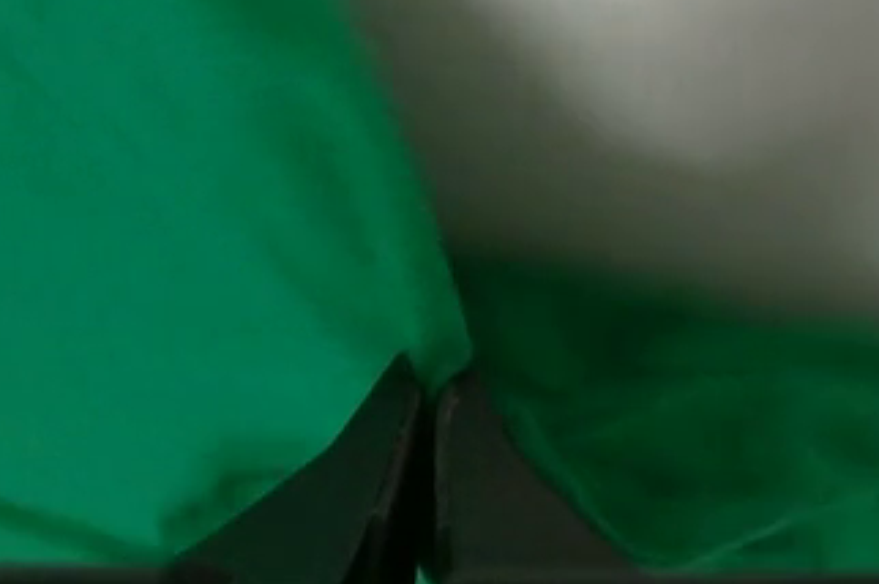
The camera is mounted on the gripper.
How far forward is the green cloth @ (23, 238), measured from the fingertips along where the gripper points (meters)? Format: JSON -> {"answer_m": 0.076}
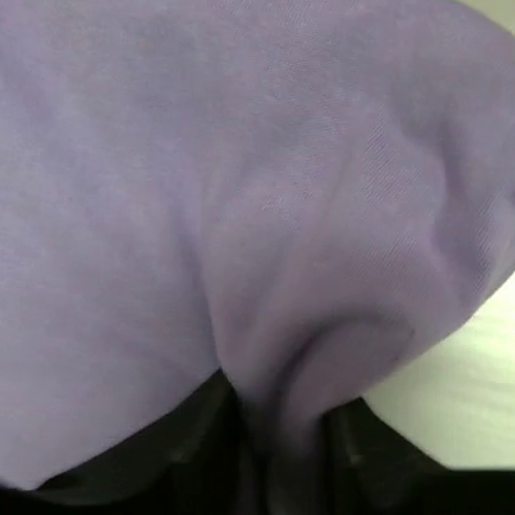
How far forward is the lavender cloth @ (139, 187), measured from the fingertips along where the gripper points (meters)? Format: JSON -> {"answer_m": 0.046}
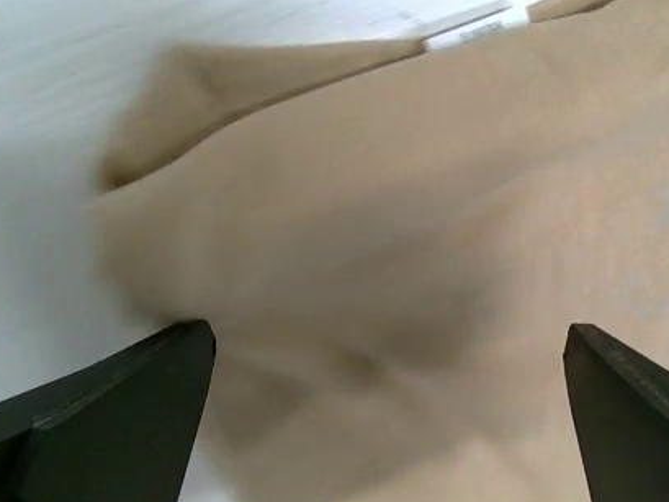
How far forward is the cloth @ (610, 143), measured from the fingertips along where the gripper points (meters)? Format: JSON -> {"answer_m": 0.067}
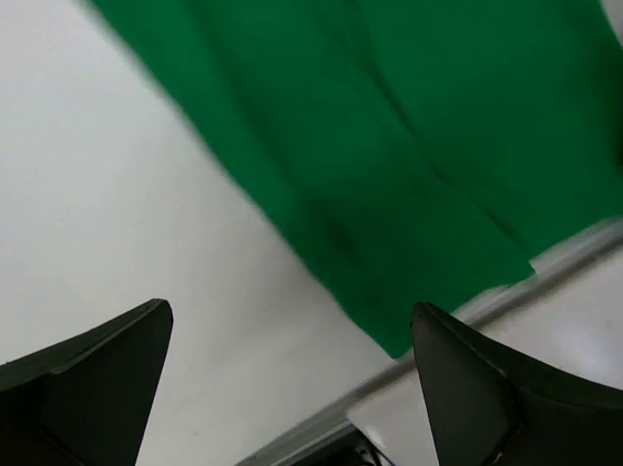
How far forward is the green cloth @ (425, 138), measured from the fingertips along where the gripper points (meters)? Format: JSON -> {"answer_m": 0.124}
